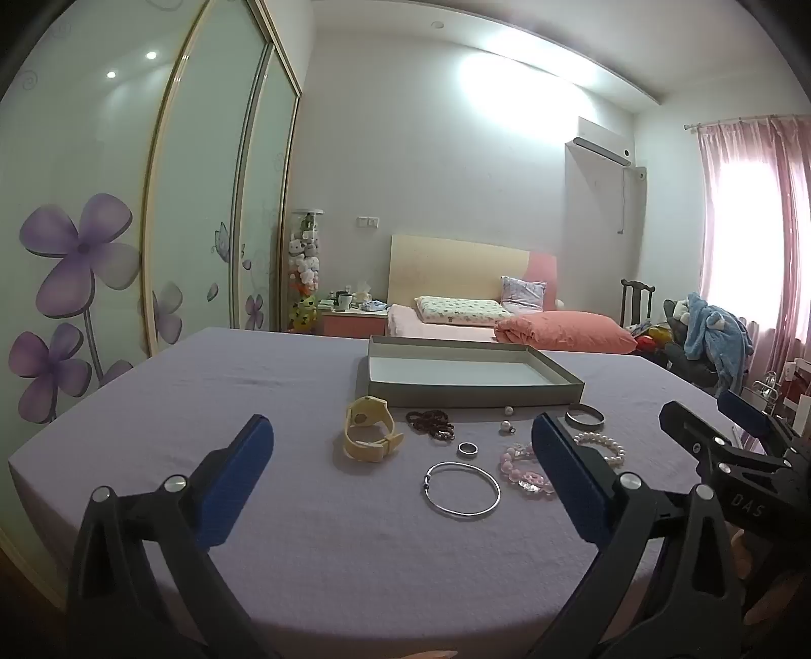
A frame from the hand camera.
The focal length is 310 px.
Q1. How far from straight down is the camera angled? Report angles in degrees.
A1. 75

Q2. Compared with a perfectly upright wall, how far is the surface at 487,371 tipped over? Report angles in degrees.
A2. 89

